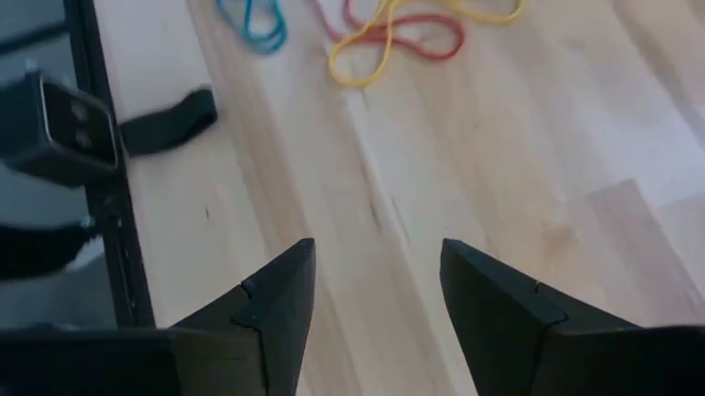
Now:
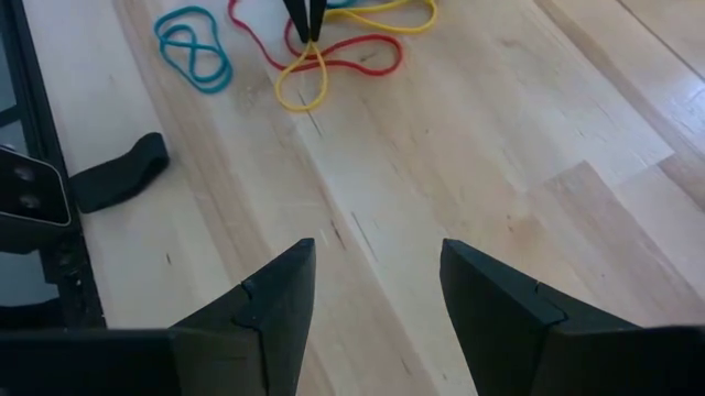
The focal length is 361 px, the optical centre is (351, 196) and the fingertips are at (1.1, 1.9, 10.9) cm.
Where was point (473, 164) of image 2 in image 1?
[517, 165]
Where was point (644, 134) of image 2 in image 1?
[697, 160]
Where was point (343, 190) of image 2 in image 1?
[386, 174]
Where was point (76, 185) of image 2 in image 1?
[125, 131]
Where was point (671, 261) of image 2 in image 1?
[697, 288]
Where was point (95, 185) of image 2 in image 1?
[144, 132]
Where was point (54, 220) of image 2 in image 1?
[102, 159]
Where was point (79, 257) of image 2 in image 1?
[122, 199]
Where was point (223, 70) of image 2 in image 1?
[277, 32]
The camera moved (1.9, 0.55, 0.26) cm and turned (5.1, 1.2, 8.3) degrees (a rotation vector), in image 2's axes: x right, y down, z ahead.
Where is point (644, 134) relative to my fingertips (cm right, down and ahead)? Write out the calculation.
Match in image 1: (697, 160)
Lens distortion: small
Corrected for the turn = (697, 160) rotated by (-5.1, -1.2, -8.3) degrees = (673, 145)
Disparity in x = 673 - 644 = 29 px
Pixels from centre = 673 - 351 = 322 px
Depth = (focal length × move right - pixels from centre × move ahead) / disparity = (361 × 1.9 - 322 × 0.26) / 29 = (685.9 - 83.72) / 29 = 602.18 / 29 = 20.8 cm
Right of the camera ≈ 17.2 cm
Down from the camera ≈ -3.6 cm
Offset = (right, down, depth) - fingertips = (17.2, -3.6, 20.8) - (1.1, 1.9, 10.9) = (16.1, -5.5, 9.9) cm
Is that point where the fingertips would close? no
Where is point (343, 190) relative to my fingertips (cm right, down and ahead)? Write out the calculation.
Match in image 1: (386, 174)
Lens distortion: small
Corrected for the turn = (386, 174) rotated by (-5.1, -1.2, -8.3) degrees = (377, 202)
Disparity in x = 377 - 343 = 34 px
Pixels from centre = 377 - 351 = 26 px
Depth = (focal length × move right - pixels from centre × move ahead) / disparity = (361 × 1.9 - 26 × 0.26) / 34 = (685.9 - 6.76) / 34 = 679.14 / 34 = 20.0 cm
Right of the camera = (x - centre x) × depth / focal length = (343 - 351) × 20.0 / 361 = -0.4 cm
Down from the camera = (y - centre y) × depth / focal length = (190 - 196) × 20.0 / 361 = -0.3 cm
Offset = (right, down, depth) - fingertips = (-0.4, -0.3, 20.0) - (1.1, 1.9, 10.9) = (-1.5, -2.2, 9.1) cm
Is that point where the fingertips would close? no
